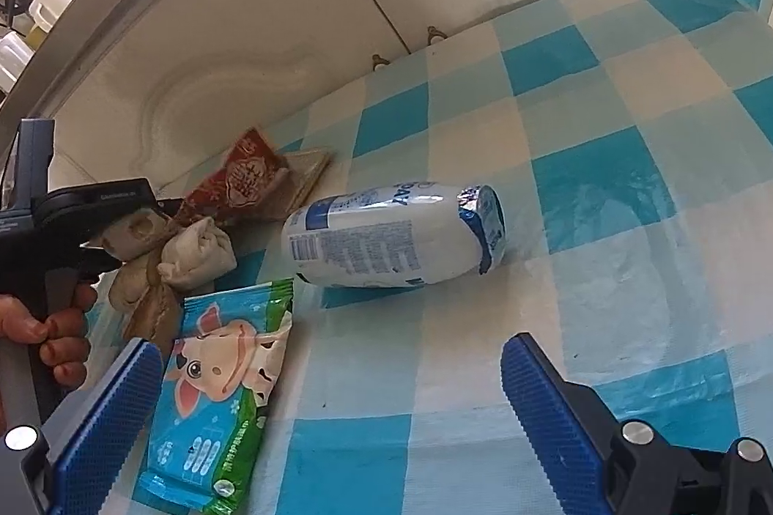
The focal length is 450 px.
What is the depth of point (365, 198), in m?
0.182
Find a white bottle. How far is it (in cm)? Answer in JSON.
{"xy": [404, 234], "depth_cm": 16.3}
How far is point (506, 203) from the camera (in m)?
0.191
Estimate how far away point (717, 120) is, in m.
0.140
